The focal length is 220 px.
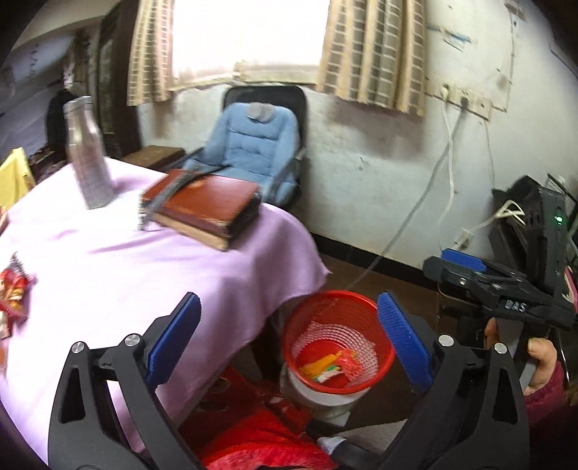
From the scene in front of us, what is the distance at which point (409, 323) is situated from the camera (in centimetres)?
8.0

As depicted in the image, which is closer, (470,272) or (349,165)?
(470,272)

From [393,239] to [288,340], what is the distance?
35.80 inches

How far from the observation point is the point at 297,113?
881 mm

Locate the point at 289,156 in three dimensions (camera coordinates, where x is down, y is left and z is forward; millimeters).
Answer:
(-316, 3, 889)

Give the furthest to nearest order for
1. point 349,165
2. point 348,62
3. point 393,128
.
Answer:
point 349,165 → point 393,128 → point 348,62

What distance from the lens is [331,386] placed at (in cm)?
39.4

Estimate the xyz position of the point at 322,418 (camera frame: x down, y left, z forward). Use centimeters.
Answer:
(59.5, -10.4, 52.2)

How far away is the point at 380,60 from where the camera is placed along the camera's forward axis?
0.525 meters

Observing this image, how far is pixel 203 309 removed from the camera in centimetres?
17.8

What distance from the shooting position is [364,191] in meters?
1.010

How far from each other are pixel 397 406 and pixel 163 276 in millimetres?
972

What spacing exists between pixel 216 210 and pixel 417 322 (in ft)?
0.654

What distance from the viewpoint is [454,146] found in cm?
68.8

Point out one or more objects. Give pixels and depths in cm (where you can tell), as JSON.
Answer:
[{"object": "steel bottle", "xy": [89, 152]}, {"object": "red snack wrapper", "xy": [14, 293]}, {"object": "red cloth", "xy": [260, 441]}, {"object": "blue-cushioned chair", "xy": [253, 145], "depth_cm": 98.1}, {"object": "red mesh bin", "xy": [338, 344]}, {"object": "pink-clothed table", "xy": [126, 260], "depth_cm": 21.1}]

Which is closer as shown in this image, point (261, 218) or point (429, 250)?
point (261, 218)

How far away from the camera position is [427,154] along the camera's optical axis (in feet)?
2.522

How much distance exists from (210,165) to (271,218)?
35.89 inches
